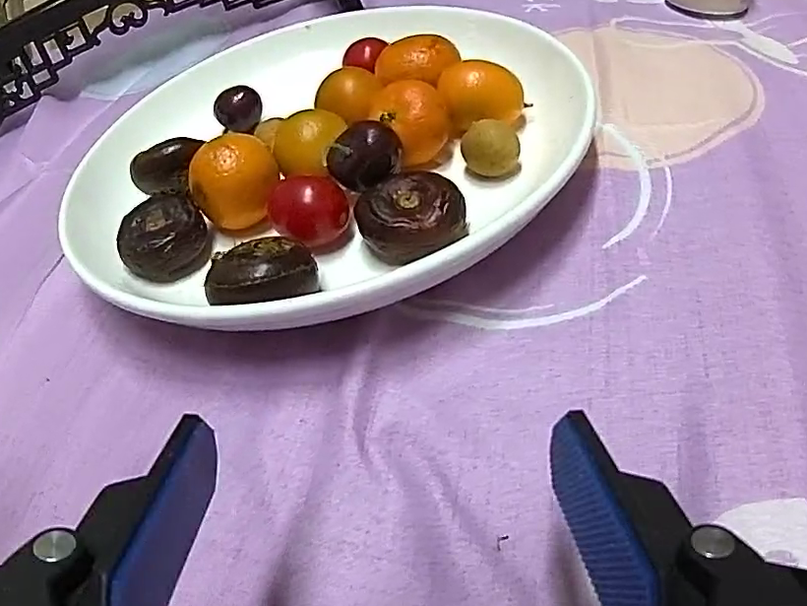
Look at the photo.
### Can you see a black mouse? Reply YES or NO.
NO

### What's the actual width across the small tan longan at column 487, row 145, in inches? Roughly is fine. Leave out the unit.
1

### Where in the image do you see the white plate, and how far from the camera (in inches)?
column 554, row 69, 11 in

